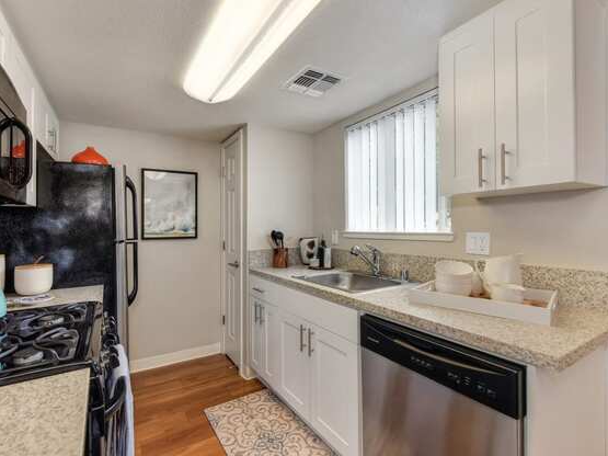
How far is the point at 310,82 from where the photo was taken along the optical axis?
74.5 inches

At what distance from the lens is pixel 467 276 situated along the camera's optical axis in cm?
135

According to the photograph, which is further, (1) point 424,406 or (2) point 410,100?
(2) point 410,100

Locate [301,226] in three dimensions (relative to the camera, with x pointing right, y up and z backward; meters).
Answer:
(-0.03, 0.02, -2.86)

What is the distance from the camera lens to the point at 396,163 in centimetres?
219

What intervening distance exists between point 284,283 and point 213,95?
4.26 feet

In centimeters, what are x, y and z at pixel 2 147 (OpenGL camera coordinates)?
(-100, 27, -95)

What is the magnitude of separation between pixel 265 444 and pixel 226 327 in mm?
1354

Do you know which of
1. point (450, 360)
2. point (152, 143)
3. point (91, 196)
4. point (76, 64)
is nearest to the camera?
point (450, 360)

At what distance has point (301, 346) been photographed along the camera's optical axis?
6.22 feet

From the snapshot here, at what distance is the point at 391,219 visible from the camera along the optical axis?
2.23 meters

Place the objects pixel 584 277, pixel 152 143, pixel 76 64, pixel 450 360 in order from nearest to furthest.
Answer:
pixel 450 360 < pixel 584 277 < pixel 76 64 < pixel 152 143

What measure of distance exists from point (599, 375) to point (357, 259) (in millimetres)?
1410

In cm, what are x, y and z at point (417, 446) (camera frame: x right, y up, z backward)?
(43, -83, -120)

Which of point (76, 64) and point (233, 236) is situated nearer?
point (76, 64)

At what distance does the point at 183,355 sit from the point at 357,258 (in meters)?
1.91

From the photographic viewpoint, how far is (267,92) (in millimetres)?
2006

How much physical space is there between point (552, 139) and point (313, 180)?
1954 mm

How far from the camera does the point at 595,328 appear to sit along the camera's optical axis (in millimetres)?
1077

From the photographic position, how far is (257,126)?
2614 millimetres

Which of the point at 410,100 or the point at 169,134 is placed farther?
the point at 169,134

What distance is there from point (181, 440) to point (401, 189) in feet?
6.92

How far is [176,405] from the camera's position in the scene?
7.05 ft
